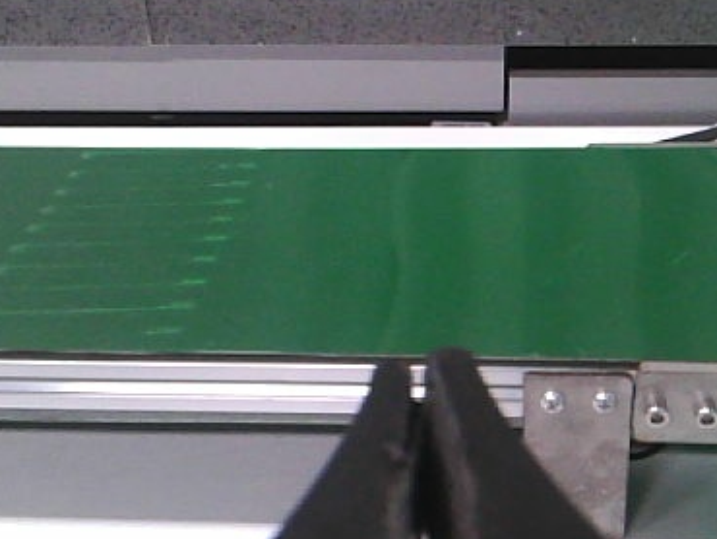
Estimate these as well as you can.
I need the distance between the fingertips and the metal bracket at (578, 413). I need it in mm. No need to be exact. 193 mm.
